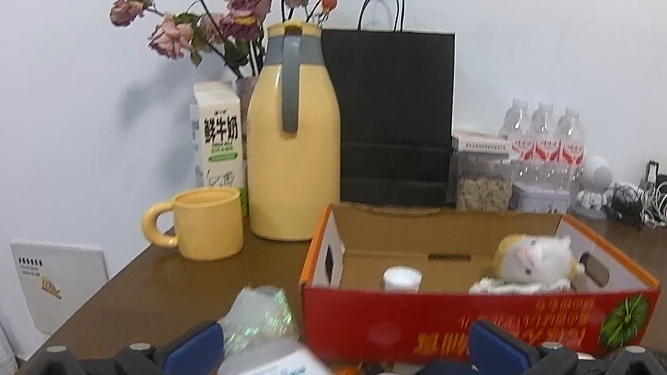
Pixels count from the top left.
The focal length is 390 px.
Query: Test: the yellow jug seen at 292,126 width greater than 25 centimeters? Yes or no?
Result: no
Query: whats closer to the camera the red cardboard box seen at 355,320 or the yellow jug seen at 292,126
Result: red cardboard box
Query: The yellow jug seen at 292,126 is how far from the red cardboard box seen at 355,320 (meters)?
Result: 0.298
